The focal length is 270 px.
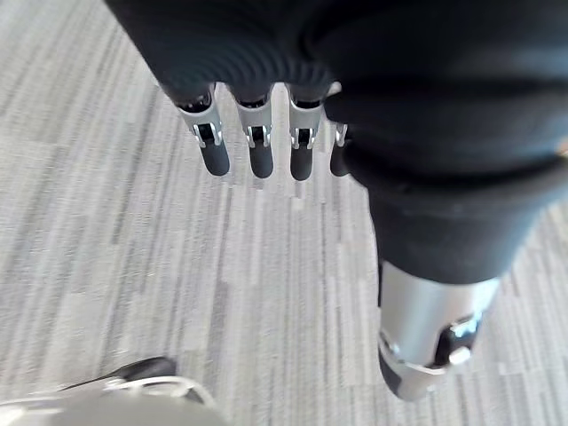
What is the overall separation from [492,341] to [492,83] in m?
1.17

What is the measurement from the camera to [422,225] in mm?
48

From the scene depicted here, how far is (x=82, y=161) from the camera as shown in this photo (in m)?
0.57

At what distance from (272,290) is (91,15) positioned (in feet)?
2.86

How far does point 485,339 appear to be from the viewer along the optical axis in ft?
2.96

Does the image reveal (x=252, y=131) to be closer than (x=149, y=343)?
Yes

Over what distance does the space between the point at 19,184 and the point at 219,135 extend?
2.006 ft

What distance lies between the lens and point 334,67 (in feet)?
0.16

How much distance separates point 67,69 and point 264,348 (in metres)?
0.80

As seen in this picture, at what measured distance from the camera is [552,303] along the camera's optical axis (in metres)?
1.15

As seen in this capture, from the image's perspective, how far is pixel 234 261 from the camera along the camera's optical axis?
634mm

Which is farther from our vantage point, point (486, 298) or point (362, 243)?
point (362, 243)

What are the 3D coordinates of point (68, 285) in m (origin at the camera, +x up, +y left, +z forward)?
(-0.116, 0.406, 0.490)

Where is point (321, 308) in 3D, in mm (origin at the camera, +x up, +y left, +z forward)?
(-222, -76, 687)

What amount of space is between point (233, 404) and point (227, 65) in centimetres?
62.6

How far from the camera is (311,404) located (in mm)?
596

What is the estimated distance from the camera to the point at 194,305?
56.6 cm

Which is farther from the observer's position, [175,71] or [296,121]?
[296,121]

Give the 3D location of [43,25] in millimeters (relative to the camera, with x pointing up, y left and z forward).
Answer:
(482, 611, 647)

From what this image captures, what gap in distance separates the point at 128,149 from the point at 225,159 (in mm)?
580

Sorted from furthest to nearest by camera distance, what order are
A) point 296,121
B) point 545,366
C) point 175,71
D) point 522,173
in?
1. point 545,366
2. point 296,121
3. point 175,71
4. point 522,173

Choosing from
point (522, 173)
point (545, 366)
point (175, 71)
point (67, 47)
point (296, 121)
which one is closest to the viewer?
point (522, 173)

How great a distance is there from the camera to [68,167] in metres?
0.56
